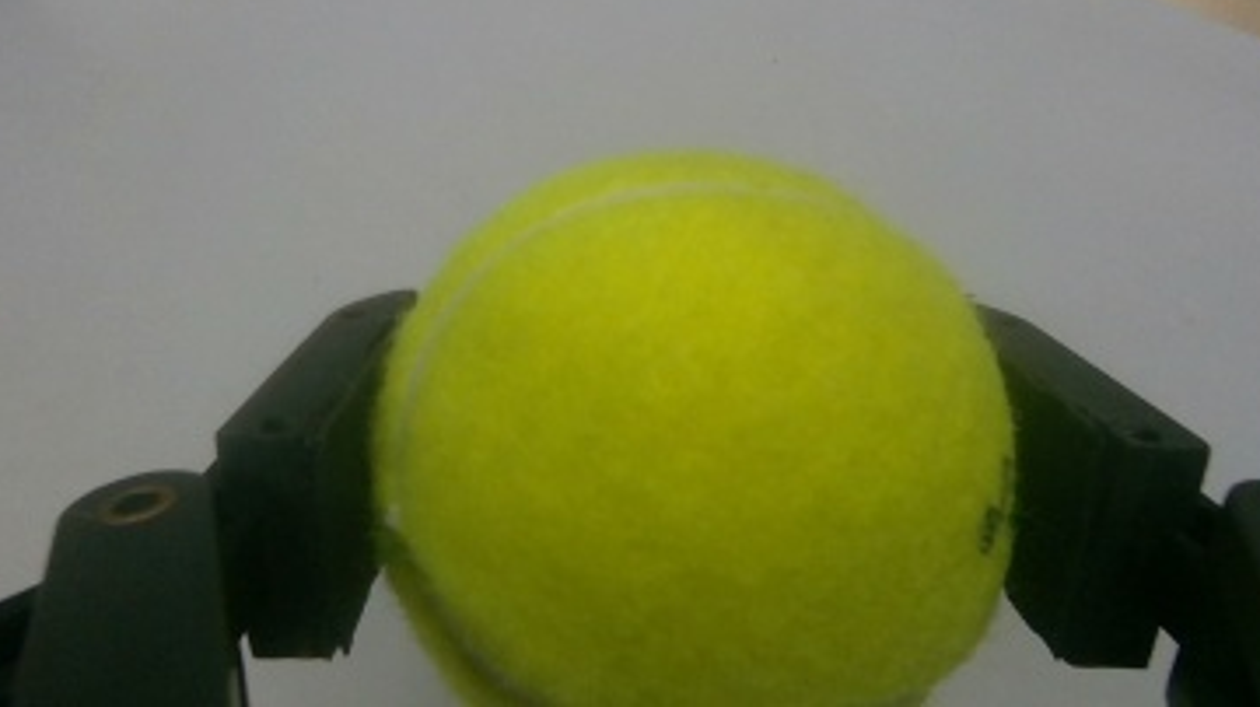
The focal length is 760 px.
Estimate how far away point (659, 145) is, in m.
0.221
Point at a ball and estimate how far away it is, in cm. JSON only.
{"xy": [694, 463], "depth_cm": 6.6}
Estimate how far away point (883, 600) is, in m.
0.068
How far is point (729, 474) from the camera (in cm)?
6.6
